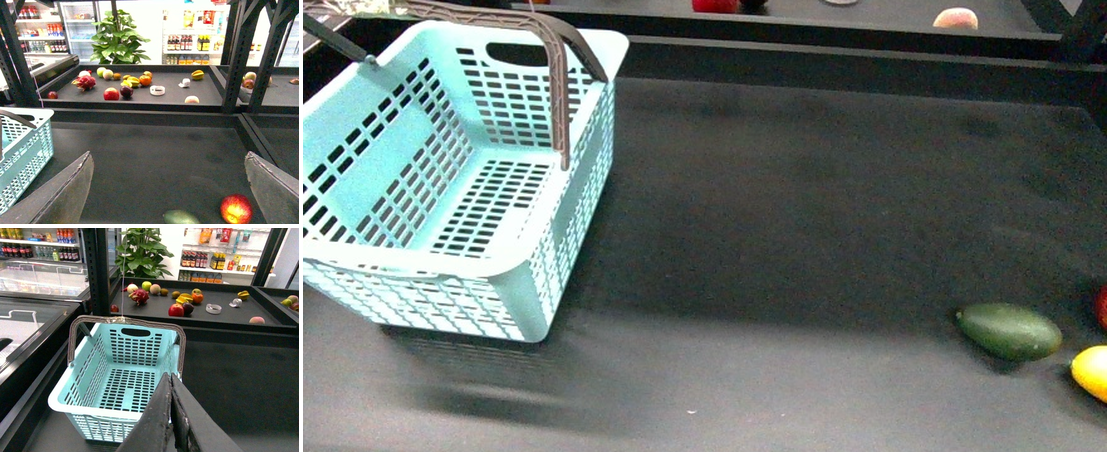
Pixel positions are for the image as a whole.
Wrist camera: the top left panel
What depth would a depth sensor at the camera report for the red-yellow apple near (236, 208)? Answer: 479 millimeters.
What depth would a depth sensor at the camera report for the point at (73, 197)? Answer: 78 millimeters.
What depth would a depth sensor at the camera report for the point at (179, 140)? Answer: 818 millimeters.
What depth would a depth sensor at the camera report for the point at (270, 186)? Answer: 80 millimeters.
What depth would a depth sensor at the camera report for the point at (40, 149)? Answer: 640 millimeters.
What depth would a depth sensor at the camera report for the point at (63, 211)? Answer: 72 millimeters.
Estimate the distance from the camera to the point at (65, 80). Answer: 1370 millimeters.
